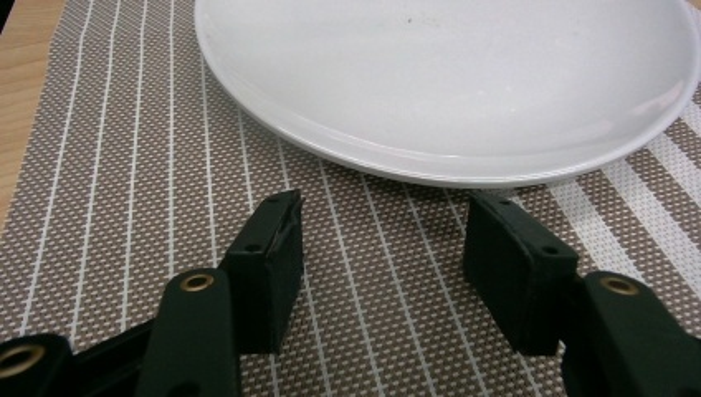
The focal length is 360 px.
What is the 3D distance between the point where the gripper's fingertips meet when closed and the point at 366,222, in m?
0.005

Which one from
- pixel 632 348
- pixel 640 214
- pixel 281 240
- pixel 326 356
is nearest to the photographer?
pixel 632 348

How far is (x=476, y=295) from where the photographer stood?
104mm

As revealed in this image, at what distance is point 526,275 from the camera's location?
0.225ft

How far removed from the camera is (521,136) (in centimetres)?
12.5

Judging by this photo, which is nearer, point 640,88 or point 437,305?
point 437,305

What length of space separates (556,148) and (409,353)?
3.08 inches

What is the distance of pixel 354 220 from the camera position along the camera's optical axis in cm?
11.6

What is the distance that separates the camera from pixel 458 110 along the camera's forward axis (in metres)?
0.135

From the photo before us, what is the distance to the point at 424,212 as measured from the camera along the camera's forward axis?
0.117 meters

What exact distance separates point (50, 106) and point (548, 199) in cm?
18.9

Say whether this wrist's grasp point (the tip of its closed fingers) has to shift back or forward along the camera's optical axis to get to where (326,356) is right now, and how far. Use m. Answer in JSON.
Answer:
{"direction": "back", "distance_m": 0.019}

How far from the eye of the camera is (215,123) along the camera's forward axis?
0.137 meters

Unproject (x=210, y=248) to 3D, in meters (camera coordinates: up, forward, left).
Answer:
(-0.015, 0.110, 0.043)

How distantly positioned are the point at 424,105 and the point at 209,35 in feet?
0.279

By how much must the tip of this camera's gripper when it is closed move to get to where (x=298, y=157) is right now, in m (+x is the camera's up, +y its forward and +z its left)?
(0.022, 0.015, 0.029)

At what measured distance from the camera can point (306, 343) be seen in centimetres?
9.7

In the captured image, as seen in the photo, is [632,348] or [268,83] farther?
[268,83]

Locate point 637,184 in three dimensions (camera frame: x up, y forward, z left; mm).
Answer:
(5, 124, -99)

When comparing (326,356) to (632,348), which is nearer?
(632,348)

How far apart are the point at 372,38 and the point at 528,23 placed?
0.237ft

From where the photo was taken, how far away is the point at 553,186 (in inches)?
4.85

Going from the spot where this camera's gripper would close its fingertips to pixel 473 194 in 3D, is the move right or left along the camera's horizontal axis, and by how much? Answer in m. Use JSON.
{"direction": "right", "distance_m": 0.026}

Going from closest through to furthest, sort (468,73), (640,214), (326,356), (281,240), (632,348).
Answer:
(632,348) → (281,240) → (326,356) → (640,214) → (468,73)

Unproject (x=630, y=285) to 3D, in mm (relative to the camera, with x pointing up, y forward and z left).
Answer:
(-15, 64, -50)

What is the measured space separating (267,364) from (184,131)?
9.0 cm
